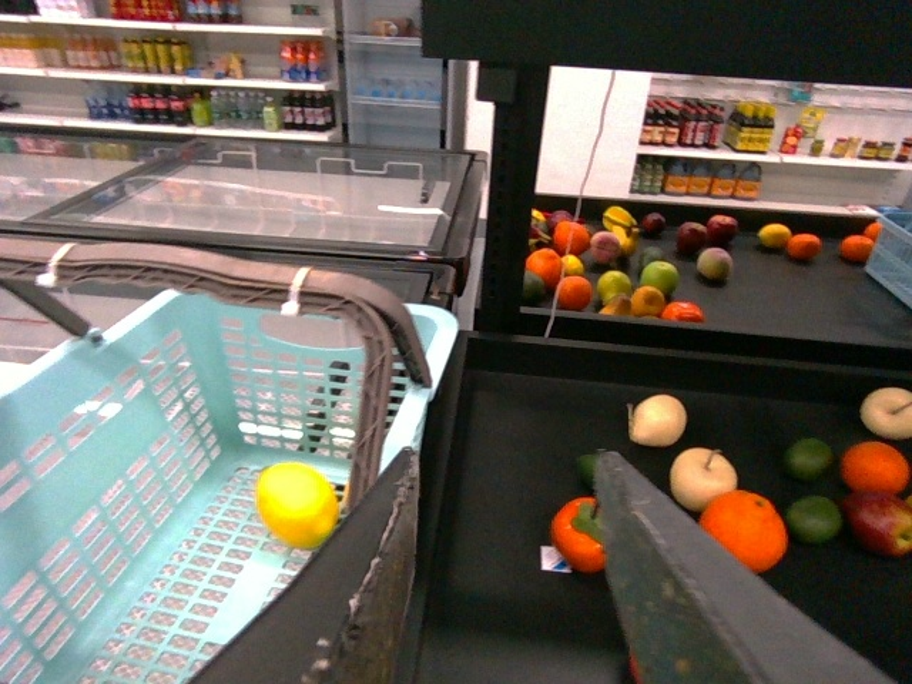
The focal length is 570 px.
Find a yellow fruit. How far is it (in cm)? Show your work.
Location: (295, 498)
Edges: (270, 529), (323, 475)
Apparent size = √((323 − 270)² + (529 − 475)²) = 76 px
Actual size ≈ 6.1 cm
Depth = focal length × actual size / apparent size = 570 × 6.1 / 76 = 45.8 cm
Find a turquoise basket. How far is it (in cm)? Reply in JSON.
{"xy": [140, 435], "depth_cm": 47.2}
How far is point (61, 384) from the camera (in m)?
0.398
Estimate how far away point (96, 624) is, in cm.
42.7
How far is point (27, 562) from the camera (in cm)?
37.4
